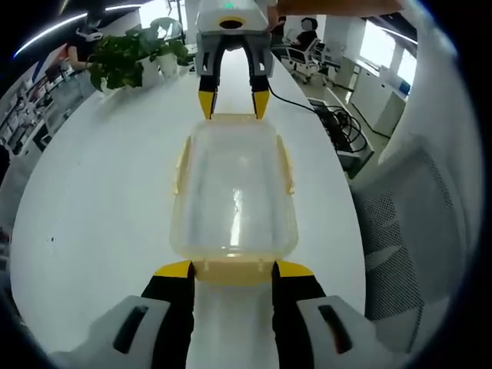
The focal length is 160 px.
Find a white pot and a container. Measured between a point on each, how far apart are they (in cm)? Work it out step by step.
White pot: at (167, 61), depth ≈ 39.9 cm
Container: at (234, 215), depth ≈ 19.1 cm
Offset in the image plane ≈ 53.2 cm
Depth offset = 39.9 − 19.1 = 20.8 cm
Total distance = √(offset in the image plane² + depth offset²) = √(53.2² + 20.8²) = 57.1 cm
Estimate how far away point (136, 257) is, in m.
0.175
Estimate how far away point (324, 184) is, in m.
0.237
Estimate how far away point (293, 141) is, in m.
0.286
